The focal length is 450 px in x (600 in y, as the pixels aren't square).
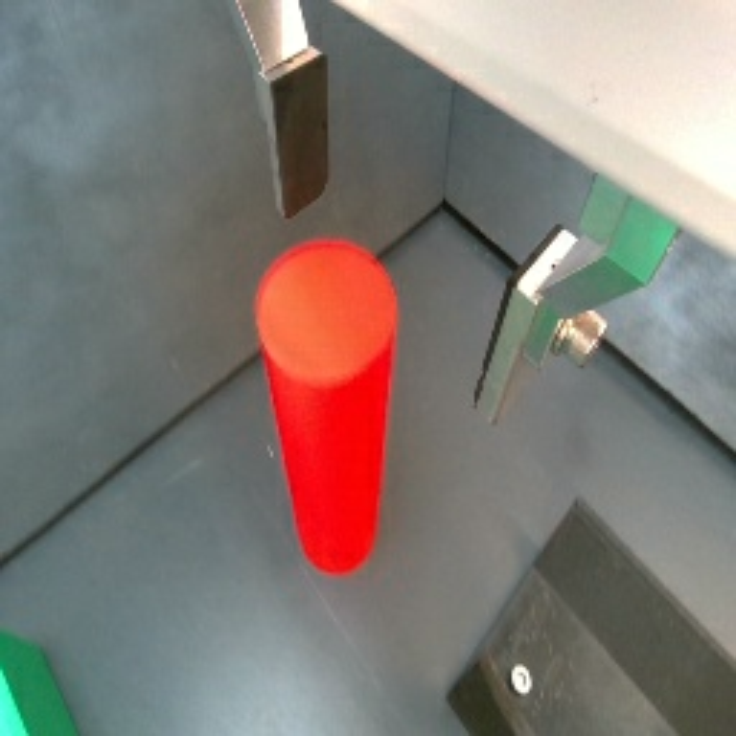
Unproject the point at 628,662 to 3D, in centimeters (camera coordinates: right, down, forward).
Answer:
(14.4, 11.7, 23.8)

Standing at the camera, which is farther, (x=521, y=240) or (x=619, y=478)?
(x=521, y=240)

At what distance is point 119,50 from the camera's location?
0.274 metres

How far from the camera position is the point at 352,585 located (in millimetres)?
265

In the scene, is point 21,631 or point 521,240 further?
point 521,240

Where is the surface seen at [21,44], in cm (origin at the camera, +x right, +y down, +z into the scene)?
(-19.0, -13.8, 25.1)

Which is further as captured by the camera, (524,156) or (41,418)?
(524,156)

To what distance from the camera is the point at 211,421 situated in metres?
0.313

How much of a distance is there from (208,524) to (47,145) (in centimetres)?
19.3

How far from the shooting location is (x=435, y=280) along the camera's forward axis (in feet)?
1.240

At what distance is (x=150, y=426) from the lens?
0.297 meters

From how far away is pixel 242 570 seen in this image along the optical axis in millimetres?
268

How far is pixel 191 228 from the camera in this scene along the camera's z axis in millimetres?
301

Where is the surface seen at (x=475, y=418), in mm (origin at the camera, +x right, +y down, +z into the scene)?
(82, 25, 318)

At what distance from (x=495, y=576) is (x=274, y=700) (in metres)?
0.136

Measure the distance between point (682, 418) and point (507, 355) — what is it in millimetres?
274

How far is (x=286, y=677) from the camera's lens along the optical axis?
0.243 meters

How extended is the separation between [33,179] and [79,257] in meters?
0.038

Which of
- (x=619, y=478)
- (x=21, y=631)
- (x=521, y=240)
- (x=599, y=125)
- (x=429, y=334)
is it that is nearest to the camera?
(x=599, y=125)

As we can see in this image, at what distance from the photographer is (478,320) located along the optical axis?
1.178 ft

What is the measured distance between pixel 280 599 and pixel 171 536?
7.6 centimetres

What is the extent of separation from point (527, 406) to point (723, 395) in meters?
0.128

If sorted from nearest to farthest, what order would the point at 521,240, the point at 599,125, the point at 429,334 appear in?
the point at 599,125
the point at 429,334
the point at 521,240
